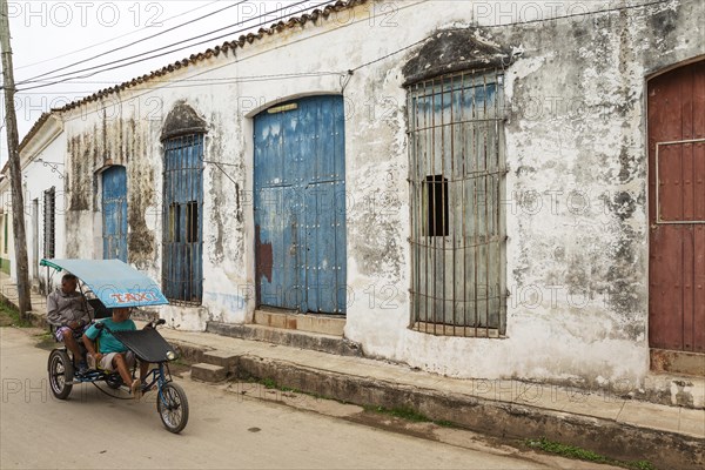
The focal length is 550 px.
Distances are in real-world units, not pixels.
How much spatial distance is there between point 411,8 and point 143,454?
525 cm

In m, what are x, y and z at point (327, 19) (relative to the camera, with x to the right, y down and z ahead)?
(-0.32, -2.77, 7.13)

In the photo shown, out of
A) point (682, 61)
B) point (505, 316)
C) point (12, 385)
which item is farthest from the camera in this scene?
point (12, 385)

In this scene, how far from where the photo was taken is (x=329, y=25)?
7145mm

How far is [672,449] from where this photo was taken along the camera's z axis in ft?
13.4

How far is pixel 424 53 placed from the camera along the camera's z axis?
615 cm

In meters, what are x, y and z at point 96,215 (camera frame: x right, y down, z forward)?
(-5.56, -0.42, 12.07)

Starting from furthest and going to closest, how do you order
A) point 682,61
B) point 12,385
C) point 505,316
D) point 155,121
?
point 155,121, point 12,385, point 505,316, point 682,61

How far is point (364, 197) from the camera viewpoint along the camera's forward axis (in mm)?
6750

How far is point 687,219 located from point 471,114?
2.28 meters

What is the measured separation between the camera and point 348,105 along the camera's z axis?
22.9 feet

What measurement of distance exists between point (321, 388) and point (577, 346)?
8.83 feet

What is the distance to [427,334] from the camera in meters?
6.10

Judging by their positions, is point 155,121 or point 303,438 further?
point 155,121

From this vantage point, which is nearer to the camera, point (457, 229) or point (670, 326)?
point (670, 326)

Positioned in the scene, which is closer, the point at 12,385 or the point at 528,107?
the point at 528,107

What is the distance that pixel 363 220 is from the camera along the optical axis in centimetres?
677

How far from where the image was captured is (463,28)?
589 cm

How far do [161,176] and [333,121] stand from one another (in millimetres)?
4066

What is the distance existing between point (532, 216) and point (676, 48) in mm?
1856

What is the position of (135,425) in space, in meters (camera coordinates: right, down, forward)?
(-2.02, 1.78, 5.17)

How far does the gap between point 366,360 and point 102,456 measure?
3.15 m

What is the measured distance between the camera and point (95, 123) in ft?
38.9
